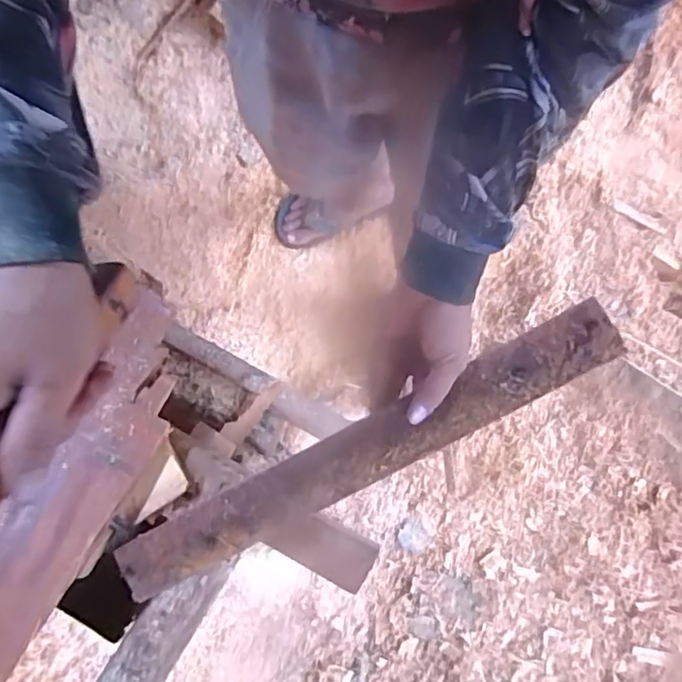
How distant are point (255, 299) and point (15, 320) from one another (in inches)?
35.98

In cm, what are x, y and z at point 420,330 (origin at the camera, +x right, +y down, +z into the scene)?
(6.8, -0.9, 51.7)

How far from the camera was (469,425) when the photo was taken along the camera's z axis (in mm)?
517

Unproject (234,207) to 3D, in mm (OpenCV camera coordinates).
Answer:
(-213, -265, 1229)

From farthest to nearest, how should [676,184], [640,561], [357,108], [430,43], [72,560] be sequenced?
[676,184]
[640,561]
[357,108]
[72,560]
[430,43]

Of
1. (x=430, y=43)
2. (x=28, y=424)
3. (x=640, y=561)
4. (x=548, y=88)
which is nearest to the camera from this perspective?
(x=28, y=424)

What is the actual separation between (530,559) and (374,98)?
828 millimetres

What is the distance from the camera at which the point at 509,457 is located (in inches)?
42.77

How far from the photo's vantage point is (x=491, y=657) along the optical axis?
102.4 centimetres

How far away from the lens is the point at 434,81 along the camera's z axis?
21.55 inches

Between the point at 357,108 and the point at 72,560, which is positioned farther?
the point at 357,108

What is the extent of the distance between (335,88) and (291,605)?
2.815 feet

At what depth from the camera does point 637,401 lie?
3.514ft

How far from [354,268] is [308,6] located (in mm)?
730

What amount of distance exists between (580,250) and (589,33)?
91.2 centimetres

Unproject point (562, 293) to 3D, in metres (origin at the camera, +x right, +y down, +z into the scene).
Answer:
(0.430, -0.091, 1.170)

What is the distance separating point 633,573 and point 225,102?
121.8 centimetres

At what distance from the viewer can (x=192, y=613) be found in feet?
2.08

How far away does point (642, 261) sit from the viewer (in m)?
1.18

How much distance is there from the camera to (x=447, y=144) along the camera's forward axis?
1.428ft

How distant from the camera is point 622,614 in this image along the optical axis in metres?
1.01

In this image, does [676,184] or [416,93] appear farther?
[676,184]

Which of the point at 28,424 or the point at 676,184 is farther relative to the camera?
the point at 676,184
